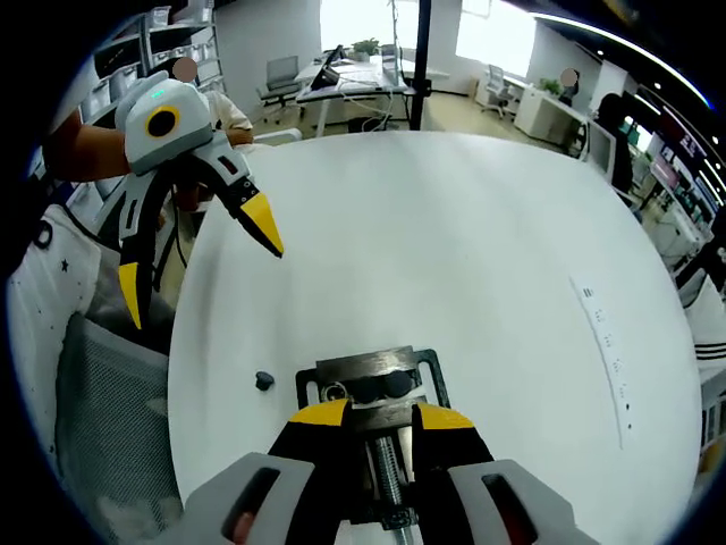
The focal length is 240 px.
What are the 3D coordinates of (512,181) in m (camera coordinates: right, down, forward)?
(0.284, -0.221, 0.401)

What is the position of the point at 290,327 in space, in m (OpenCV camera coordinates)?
(-0.089, 0.042, 0.244)

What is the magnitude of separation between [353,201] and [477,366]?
0.920ft

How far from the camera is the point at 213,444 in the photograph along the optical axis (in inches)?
6.76

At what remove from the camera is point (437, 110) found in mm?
2462

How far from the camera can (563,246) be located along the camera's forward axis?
0.312 m

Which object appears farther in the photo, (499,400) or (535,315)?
(535,315)

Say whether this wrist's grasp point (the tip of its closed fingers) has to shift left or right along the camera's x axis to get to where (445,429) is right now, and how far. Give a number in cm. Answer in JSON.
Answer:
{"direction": "right", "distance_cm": 2.3}

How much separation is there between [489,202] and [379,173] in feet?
0.647

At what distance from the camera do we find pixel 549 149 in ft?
7.240

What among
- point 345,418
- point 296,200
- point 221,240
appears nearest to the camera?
point 345,418

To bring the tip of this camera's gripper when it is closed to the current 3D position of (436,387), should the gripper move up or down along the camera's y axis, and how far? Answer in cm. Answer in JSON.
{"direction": "down", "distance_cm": 3.3}

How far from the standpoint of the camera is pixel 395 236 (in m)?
0.310

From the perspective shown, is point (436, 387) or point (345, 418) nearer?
point (345, 418)

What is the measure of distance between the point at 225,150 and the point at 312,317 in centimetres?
18.8

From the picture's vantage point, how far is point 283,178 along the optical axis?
0.387 meters

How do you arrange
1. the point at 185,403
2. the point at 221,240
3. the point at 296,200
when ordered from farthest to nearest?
the point at 296,200 → the point at 221,240 → the point at 185,403

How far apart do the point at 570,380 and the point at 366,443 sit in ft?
0.813

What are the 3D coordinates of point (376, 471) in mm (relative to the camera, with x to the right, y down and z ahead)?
(2, 146, 152)

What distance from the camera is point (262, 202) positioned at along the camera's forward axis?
0.505 feet

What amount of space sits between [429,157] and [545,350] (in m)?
0.402

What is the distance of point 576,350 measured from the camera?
22.4cm

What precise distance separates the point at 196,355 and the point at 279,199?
0.269 meters

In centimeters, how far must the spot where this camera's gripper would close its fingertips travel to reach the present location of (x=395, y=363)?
5.9

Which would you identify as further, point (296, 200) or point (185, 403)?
point (296, 200)

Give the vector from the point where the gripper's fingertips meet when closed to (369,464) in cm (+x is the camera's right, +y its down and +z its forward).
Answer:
(-0.8, 8.0, 3.1)

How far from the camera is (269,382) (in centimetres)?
20.5
